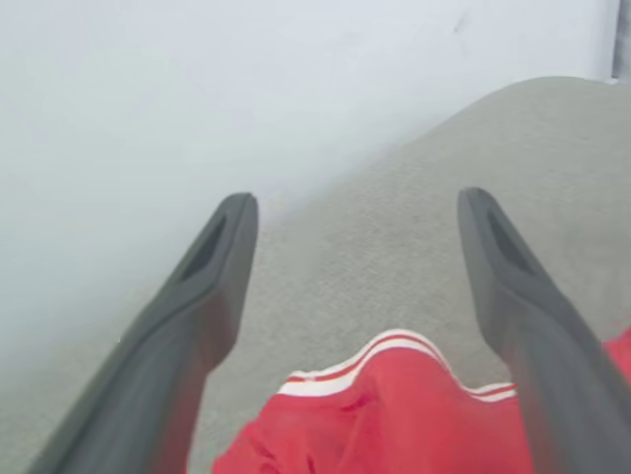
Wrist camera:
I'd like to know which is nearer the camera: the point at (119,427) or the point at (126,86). point at (119,427)
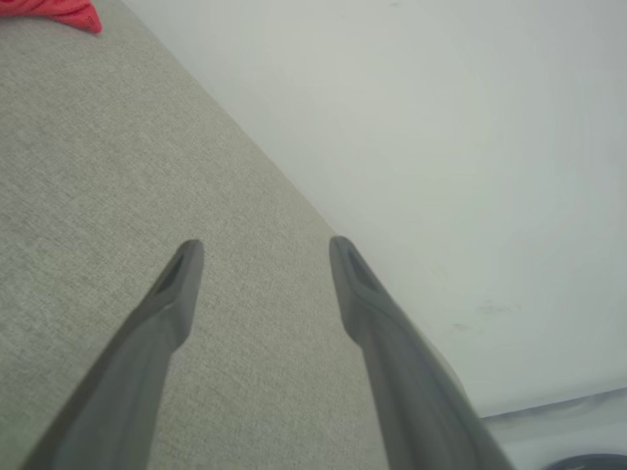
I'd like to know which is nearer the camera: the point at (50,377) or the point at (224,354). point at (50,377)
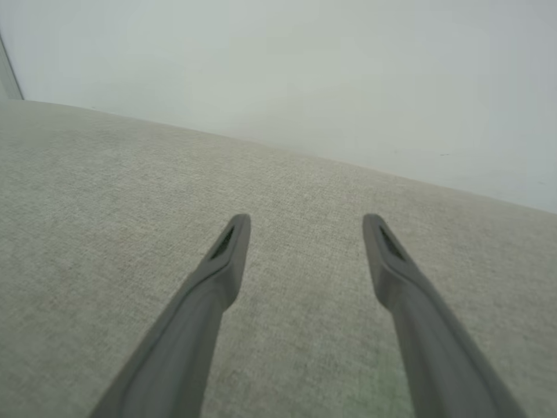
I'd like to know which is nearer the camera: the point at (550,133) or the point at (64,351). point at (64,351)
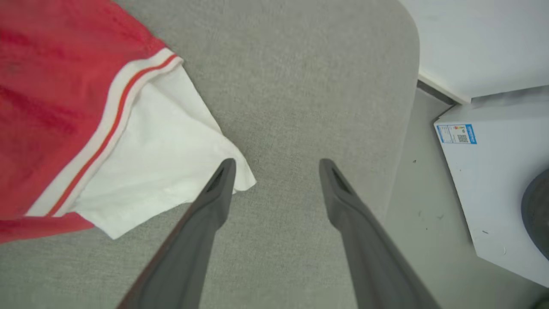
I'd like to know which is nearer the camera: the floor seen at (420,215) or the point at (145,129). point at (145,129)
